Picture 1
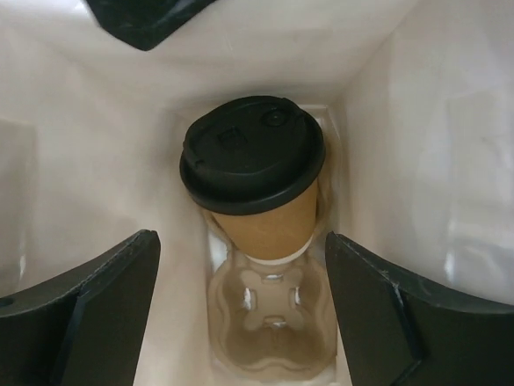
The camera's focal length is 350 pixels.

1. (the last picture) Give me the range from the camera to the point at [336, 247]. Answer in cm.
13.6
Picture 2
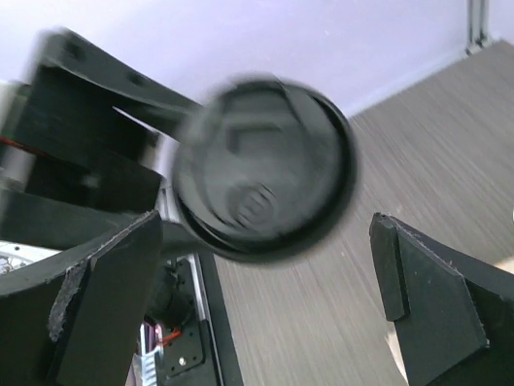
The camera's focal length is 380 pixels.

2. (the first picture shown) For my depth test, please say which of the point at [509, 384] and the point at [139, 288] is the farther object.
point at [139, 288]
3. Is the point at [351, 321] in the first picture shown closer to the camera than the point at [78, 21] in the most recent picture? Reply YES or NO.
YES
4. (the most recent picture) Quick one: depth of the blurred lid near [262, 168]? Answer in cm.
16.2
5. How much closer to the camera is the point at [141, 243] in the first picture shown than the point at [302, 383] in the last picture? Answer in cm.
40.8
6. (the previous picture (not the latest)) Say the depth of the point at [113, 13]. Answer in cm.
7.0
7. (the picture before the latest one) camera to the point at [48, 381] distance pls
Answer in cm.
6.7
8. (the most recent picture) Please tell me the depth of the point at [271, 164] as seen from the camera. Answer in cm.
16.2
